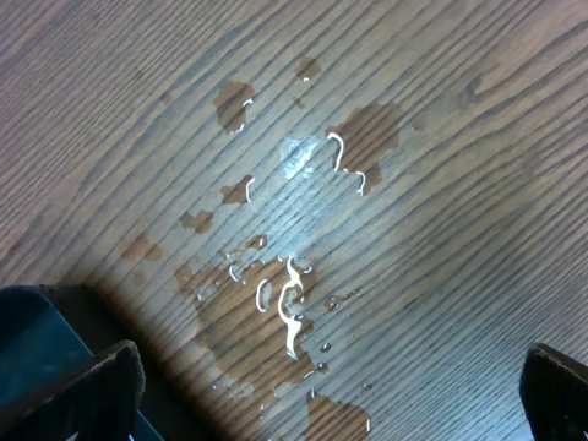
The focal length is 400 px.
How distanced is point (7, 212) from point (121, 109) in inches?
3.90

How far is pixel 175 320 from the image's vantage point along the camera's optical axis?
0.25 m

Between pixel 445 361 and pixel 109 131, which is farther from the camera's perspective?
pixel 109 131

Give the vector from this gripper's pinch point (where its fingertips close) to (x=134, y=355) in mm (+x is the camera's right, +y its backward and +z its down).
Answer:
(-45, -2, -3)

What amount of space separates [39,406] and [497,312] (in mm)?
212

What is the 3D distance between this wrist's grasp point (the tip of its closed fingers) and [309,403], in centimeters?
15.4

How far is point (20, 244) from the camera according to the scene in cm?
26.5

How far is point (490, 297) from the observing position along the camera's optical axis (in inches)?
8.33

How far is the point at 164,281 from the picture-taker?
0.25 meters

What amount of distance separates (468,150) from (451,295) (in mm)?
82

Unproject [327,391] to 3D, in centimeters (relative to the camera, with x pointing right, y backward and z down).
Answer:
(2.0, -22.9, 9.9)

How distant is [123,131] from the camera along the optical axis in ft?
0.83

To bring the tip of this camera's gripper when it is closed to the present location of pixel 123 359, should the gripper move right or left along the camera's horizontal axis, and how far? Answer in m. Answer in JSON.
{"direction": "left", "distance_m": 0.046}

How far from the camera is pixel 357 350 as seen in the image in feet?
0.74

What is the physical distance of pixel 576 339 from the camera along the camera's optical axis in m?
0.20

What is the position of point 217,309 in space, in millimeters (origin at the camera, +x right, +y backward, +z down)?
(-45, -241, 53)

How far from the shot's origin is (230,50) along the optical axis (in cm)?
23.9

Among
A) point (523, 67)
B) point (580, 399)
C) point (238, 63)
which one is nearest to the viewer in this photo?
point (580, 399)

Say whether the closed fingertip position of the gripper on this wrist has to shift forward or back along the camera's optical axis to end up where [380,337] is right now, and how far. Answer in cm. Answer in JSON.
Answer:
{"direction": "forward", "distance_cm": 12.9}

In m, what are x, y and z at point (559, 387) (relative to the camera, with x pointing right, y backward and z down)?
(0.054, -0.075, 0.034)

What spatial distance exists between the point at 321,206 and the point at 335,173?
0.067 ft

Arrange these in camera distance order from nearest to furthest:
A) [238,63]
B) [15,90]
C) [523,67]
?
[523,67] → [238,63] → [15,90]

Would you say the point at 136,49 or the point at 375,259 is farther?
the point at 136,49

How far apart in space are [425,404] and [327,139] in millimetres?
161

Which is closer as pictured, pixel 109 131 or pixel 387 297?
pixel 387 297

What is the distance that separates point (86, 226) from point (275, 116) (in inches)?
5.31

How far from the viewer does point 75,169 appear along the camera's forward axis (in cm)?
25.8
